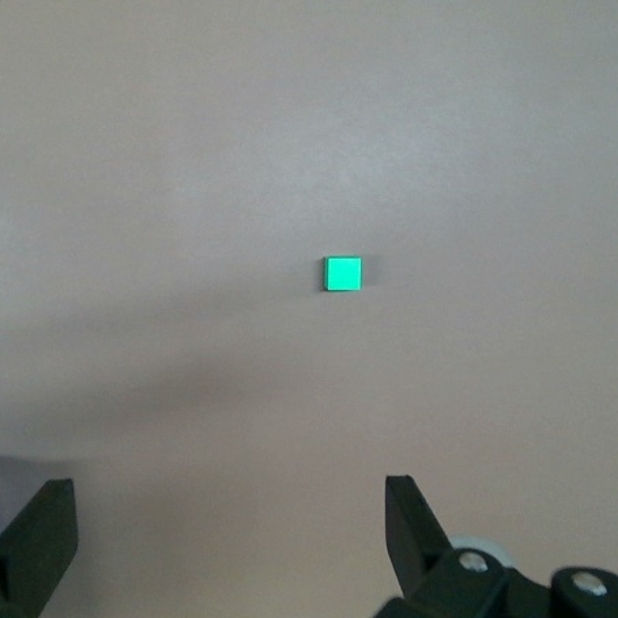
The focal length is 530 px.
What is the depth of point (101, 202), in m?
0.594
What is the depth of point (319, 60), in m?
0.571
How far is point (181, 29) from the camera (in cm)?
56.8
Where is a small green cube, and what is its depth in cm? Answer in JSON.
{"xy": [342, 270], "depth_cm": 57.8}
